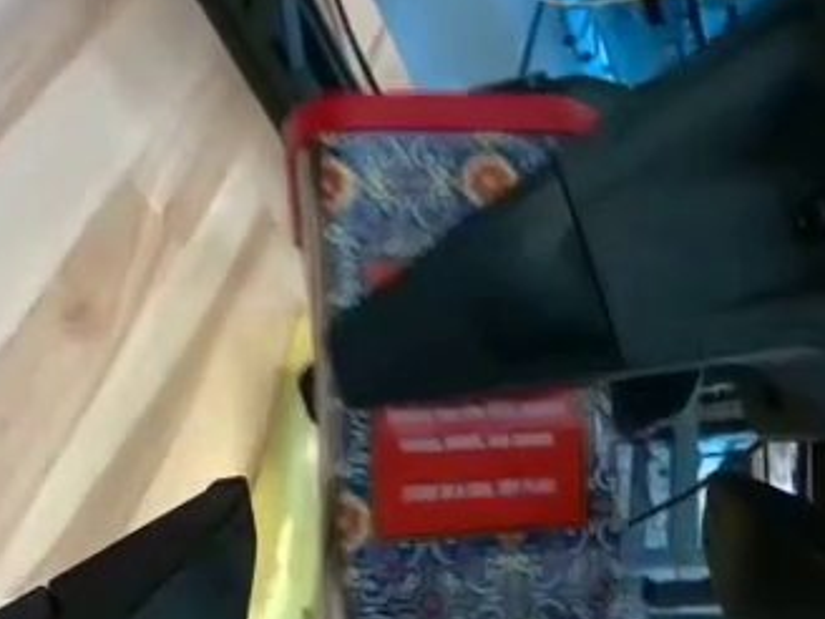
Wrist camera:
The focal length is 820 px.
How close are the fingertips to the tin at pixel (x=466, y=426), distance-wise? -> 1.4cm.
